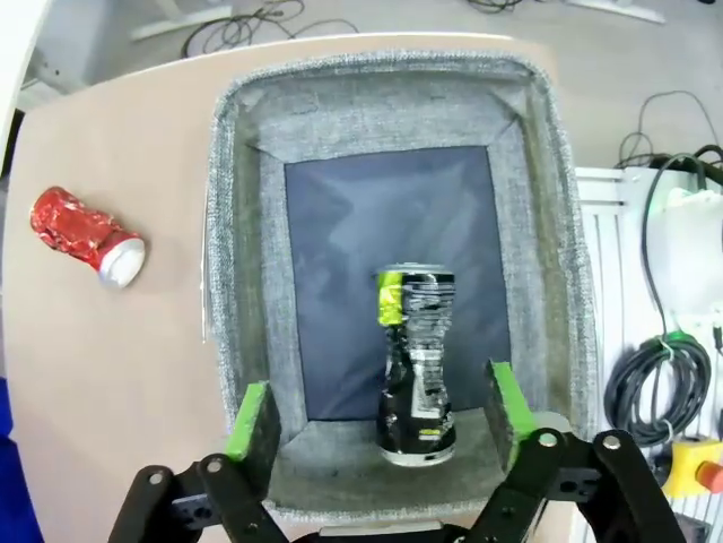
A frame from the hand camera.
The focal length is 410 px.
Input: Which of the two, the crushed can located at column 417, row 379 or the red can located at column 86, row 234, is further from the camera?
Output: I'd go with the red can.
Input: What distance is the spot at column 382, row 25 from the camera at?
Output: Around 1.209 metres.
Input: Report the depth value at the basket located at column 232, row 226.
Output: 0.248 metres or so.
